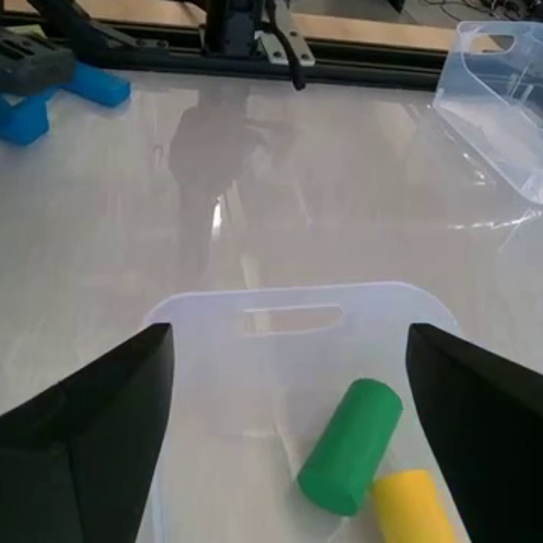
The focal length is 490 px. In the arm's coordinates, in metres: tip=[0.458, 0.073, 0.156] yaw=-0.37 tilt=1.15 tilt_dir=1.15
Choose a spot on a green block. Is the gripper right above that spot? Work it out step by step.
Green block: pixel (349, 442)
Going straight down, the gripper lands: below the picture
Offset right in the picture ~ 0.052 m
Offset up in the picture ~ 0.040 m
Picture right, in the arm's axes = (cos(yaw), sin(yaw)) = (cos(-0.37), sin(-0.37)) = (0.932, -0.362)
Picture up, in the arm's axes = (-sin(yaw), cos(yaw)) = (0.362, 0.932)
Move = offset right * picture right + offset up * picture up = 0.052 * (0.932, -0.362) + 0.040 * (0.362, 0.932) = (0.063, 0.018) m
Goal = tip + move = (0.458, 0.073) + (0.063, 0.018) = (0.521, 0.091) m
Distance to move = sqrt(0.063**2 + 0.018**2) = 0.066 m
Lined up (within 0.02 m)? 0.066 >= 0.02, so no
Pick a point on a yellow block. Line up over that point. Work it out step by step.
Yellow block: pixel (417, 506)
Going straight down, the gripper lands: below the picture
Offset right in the picture ~ 0.079 m
Offset up in the picture ~ 0.014 m
Picture right, in the arm's axes = (cos(yaw), sin(yaw)) = (cos(-0.37), sin(-0.37)) = (0.932, -0.362)
Picture up, in the arm's axes = (-sin(yaw), cos(yaw)) = (0.362, 0.932)
Move = offset right * picture right + offset up * picture up = 0.079 * (0.932, -0.362) + 0.014 * (0.362, 0.932) = (0.079, -0.016) m
Goal = tip + move = (0.458, 0.073) + (0.079, -0.016) = (0.537, 0.057) m
Distance to move = sqrt(0.079**2 + (-0.016)**2) = 0.081 m
Lined up before the move (within 0.02 m)? 0.081 >= 0.02, so no
